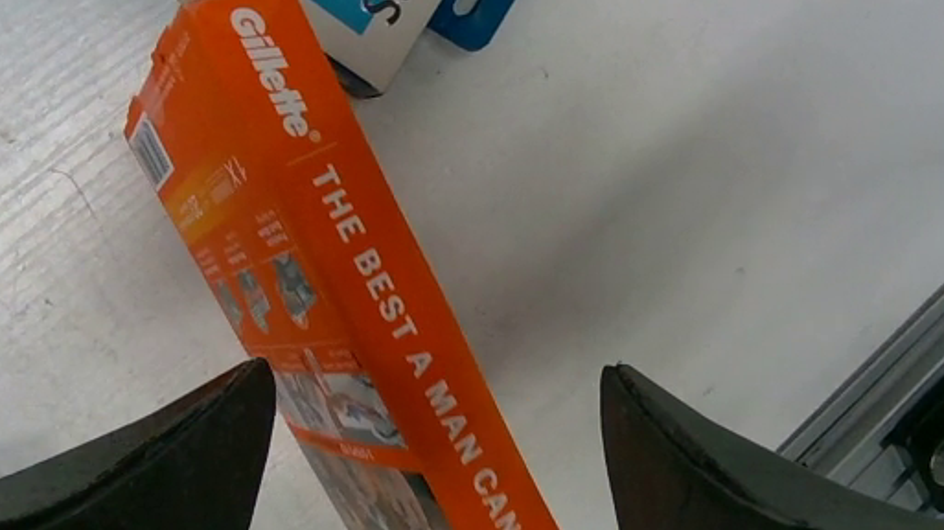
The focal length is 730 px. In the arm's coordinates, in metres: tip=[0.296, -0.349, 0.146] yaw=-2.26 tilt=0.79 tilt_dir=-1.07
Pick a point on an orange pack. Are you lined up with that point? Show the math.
Orange pack: at (253, 149)
Going straight down, the gripper lands at: (428, 365)
Error right in the image ≈ -0.035 m
Error up in the image ≈ 0.045 m
Image right, in the arm's axes = (cos(yaw), sin(yaw)) = (cos(-2.26), sin(-2.26)) = (-0.636, -0.772)
Image up, in the arm's axes = (-sin(yaw), cos(yaw)) = (0.772, -0.636)
Move = error right × image right + error up × image up = -0.035 × (-0.636, -0.772) + 0.045 × (0.772, -0.636) = (0.057, -0.002) m
Goal = tip + move = (0.296, -0.349) + (0.057, -0.002) = (0.353, -0.351) m
Length of the move = √(0.057² + (-0.002)²) = 0.057 m
Lined up (within 0.02 m)? 0.057 ≥ 0.02, so no
